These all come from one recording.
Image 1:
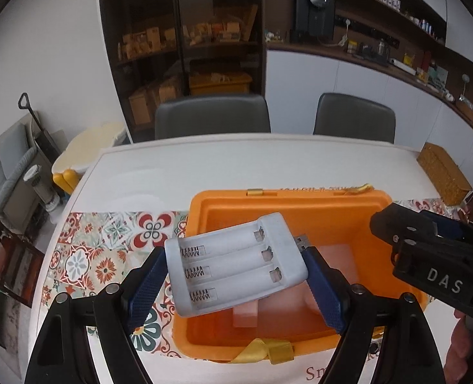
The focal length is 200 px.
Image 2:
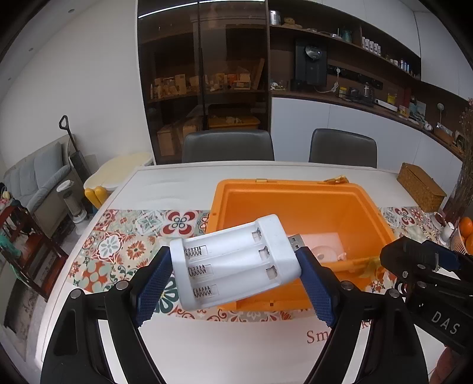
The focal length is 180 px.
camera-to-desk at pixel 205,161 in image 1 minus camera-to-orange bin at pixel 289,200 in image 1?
282 mm.

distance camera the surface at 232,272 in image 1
Close to 104 mm.

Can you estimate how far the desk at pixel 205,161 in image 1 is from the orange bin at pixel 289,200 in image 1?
Estimated: 334 mm.

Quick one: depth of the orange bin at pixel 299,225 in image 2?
About 374 mm.

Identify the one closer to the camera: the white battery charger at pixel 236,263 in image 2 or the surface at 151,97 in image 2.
The white battery charger at pixel 236,263 in image 2, I think.

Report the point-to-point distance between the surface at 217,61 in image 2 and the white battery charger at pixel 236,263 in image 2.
Close to 1519 mm.

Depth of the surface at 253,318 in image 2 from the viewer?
Around 264 mm.

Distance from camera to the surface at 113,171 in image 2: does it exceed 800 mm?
yes

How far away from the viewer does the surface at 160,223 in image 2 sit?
It's about 459 mm away.

